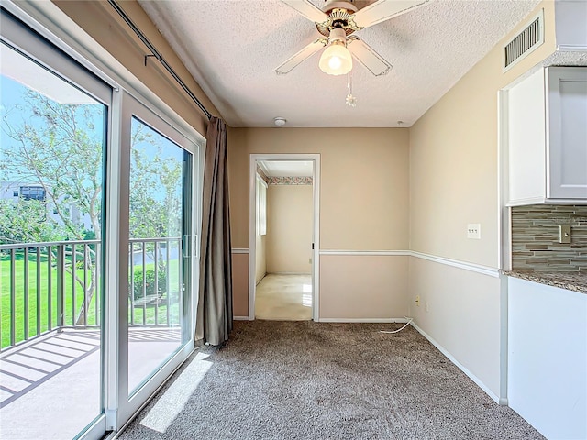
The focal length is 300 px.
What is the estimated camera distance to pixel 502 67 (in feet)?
6.54

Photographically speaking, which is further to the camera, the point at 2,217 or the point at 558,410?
the point at 558,410

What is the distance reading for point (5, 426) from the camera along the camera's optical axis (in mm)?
1354

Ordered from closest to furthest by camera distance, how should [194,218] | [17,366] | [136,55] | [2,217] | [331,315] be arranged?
[2,217]
[17,366]
[136,55]
[194,218]
[331,315]

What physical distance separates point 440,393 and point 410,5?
2350 millimetres

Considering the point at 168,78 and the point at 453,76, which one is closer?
the point at 168,78

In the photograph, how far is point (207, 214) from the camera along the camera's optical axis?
2.78 metres

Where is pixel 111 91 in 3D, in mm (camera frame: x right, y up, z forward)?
(-1011, 716, 1680)

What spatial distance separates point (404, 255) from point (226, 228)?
218 cm

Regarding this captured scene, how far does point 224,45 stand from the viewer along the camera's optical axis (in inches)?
81.3

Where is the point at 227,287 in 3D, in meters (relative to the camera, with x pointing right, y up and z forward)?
(-0.66, -0.68, 3.04)

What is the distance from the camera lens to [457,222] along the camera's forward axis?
2.58m

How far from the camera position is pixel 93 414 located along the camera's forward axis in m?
1.65

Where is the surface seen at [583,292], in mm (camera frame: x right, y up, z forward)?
(1403, -352, 1462)

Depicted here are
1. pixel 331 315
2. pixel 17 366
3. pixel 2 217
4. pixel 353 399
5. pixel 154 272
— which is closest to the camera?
pixel 2 217

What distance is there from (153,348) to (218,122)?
2076 mm

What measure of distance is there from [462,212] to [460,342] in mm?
1075

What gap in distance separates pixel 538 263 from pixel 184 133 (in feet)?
9.20

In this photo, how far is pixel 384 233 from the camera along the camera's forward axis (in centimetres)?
374

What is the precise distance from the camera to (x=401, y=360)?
262cm

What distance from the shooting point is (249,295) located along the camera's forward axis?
3.74 meters

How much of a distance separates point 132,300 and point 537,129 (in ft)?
9.46

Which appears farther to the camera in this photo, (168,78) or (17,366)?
(168,78)
